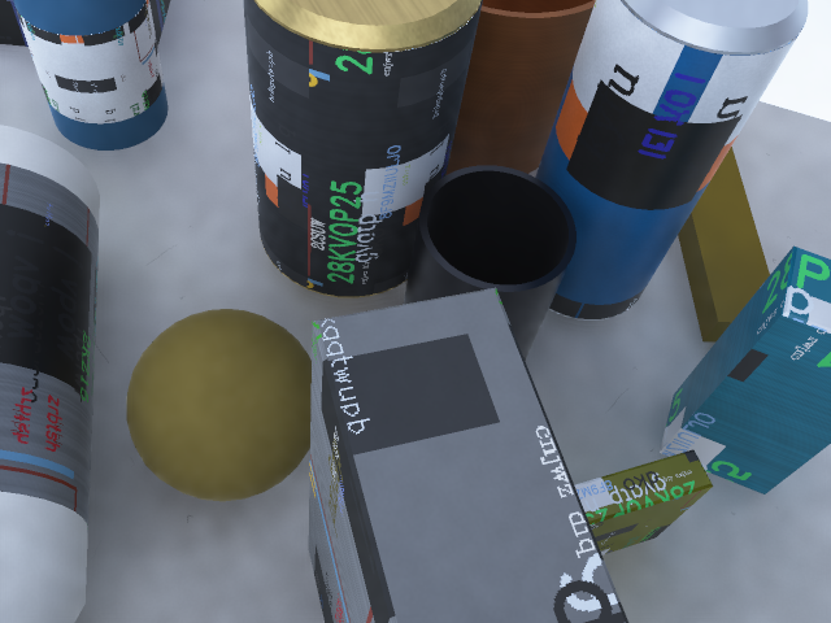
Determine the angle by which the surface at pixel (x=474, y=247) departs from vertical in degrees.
0°.

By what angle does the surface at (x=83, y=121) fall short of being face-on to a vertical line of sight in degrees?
89°.

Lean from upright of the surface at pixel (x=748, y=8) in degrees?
90°.

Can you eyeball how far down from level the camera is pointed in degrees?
57°.

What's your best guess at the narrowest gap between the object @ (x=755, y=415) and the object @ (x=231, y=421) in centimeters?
12 cm.

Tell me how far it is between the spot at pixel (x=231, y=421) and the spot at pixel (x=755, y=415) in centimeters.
15 cm.

